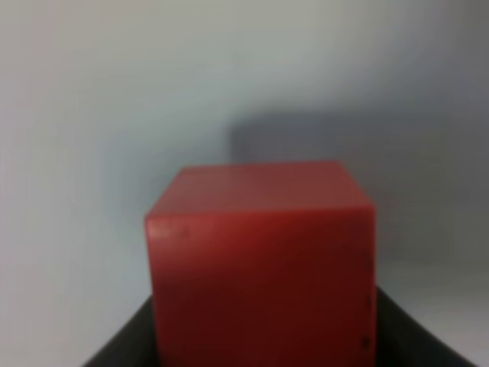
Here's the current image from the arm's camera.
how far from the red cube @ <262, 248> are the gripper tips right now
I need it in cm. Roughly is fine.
3 cm

